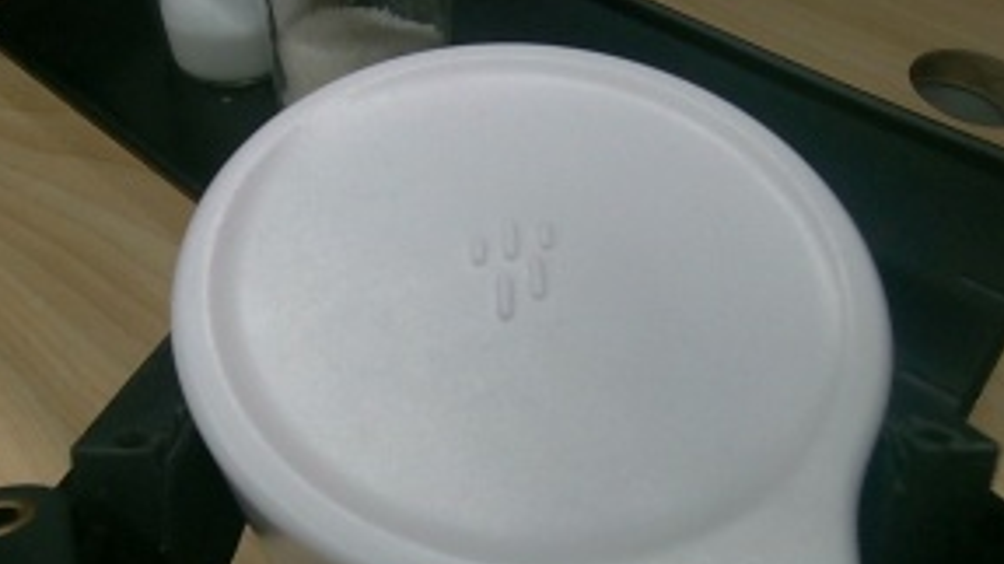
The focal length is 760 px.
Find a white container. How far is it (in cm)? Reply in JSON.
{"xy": [533, 331], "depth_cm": 7.3}
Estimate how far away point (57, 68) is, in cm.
30.5
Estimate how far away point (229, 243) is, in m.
0.080
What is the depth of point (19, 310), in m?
0.253
